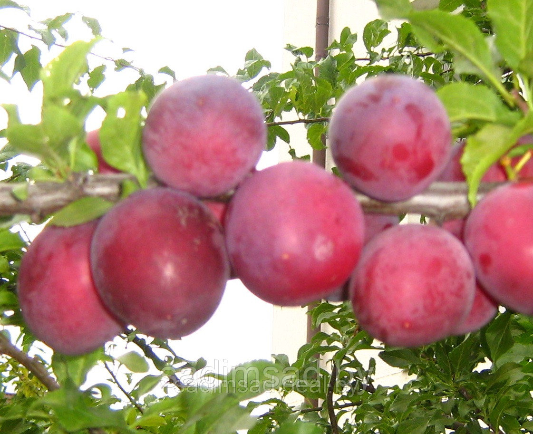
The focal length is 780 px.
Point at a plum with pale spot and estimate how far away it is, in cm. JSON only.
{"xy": [159, 262], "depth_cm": 20.8}
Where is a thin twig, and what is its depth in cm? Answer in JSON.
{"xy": [298, 121], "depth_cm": 46.4}
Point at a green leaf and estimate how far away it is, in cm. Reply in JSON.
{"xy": [459, 44], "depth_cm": 23.9}
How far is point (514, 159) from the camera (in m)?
0.23
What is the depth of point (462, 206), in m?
0.23
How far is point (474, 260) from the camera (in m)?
0.23
